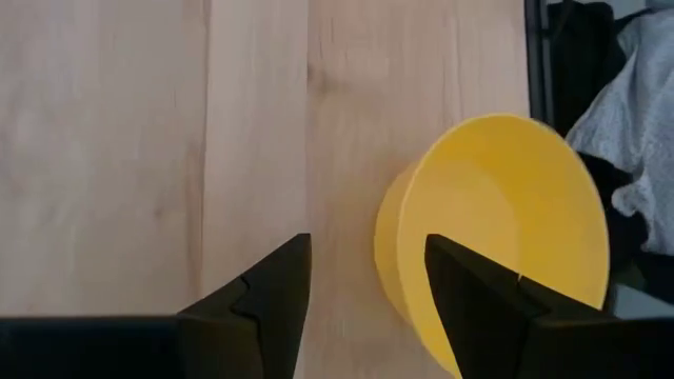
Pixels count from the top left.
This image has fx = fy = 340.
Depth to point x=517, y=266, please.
216 mm
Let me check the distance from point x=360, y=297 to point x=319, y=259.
32 mm
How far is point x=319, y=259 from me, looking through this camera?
179 mm
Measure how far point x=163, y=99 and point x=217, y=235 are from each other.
68 mm
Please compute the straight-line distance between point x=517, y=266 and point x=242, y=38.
210 mm
